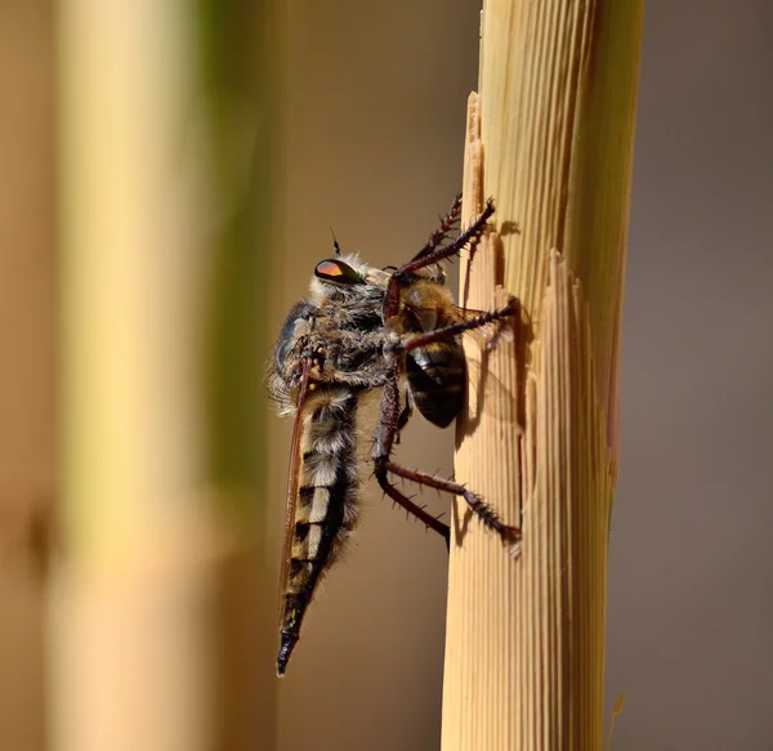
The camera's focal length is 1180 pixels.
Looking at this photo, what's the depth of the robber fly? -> around 4 in
